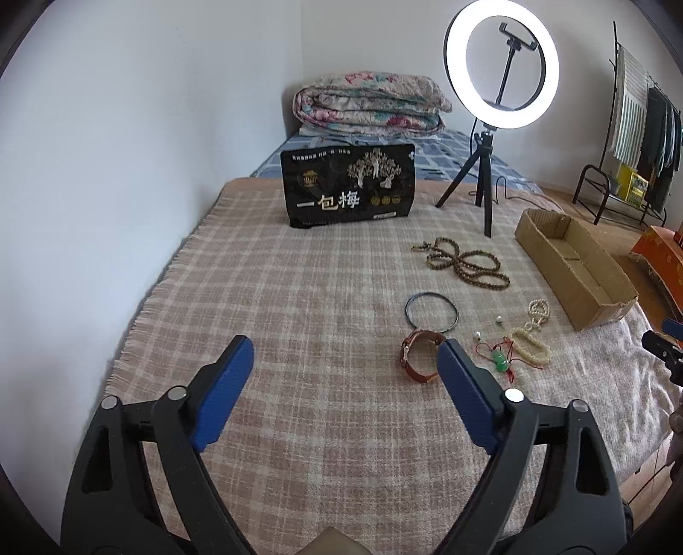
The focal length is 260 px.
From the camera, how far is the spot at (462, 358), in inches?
3.5
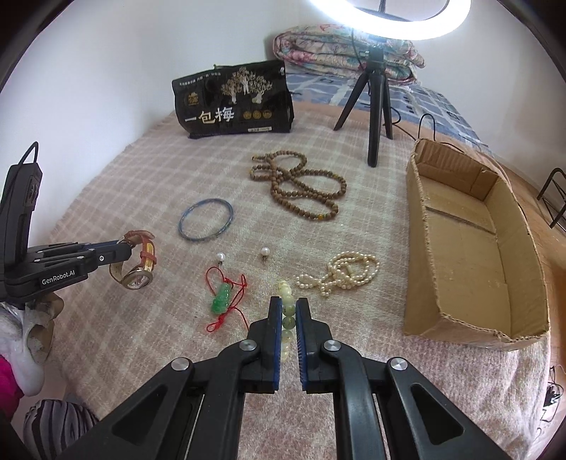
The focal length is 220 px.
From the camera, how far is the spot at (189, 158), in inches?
13.6
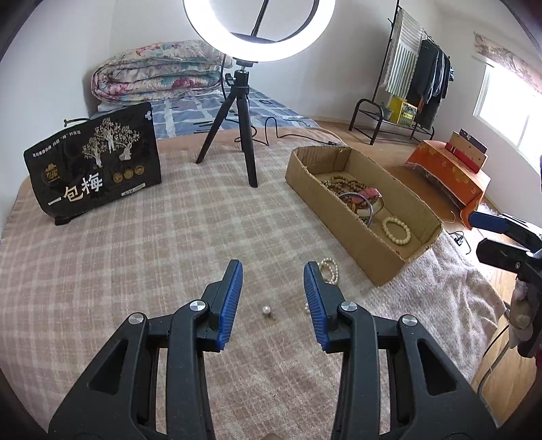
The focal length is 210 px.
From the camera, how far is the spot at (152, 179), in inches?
12.4
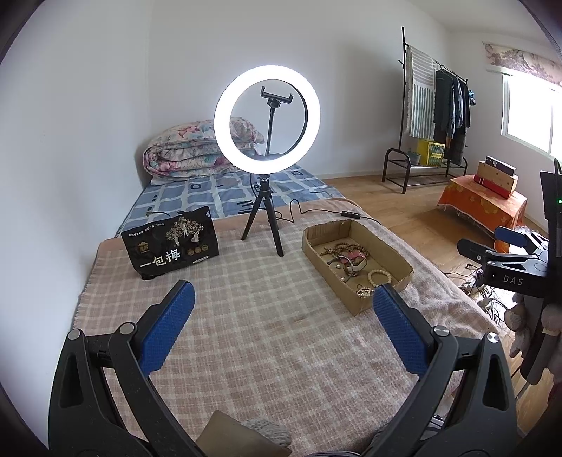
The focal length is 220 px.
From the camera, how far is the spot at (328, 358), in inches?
12.4
